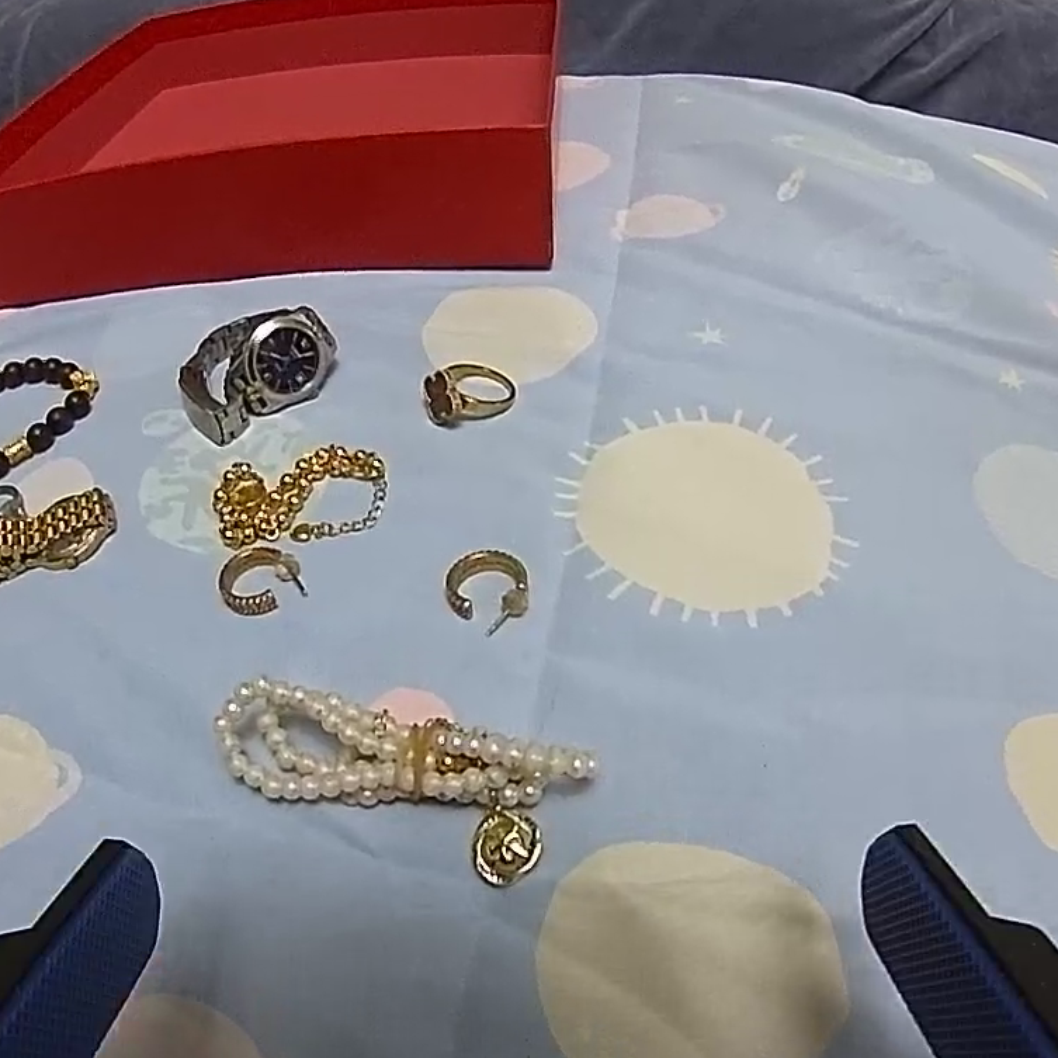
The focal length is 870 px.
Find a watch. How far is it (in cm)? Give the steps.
Pixel: (271, 360)
Edges: (184, 406), (328, 329)
Apparent span = sqrt((328 - 184)^2 + (406 - 329)^2) = 163 px
True span ≈ 4.5 cm
Depth = focal length * true span / apparent span = 870 * 4.5 / 163 = 24.0 cm
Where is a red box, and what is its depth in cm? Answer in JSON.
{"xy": [427, 158], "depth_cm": 24.1}
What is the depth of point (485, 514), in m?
0.200
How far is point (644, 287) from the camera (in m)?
0.256
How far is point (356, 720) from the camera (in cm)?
15.6
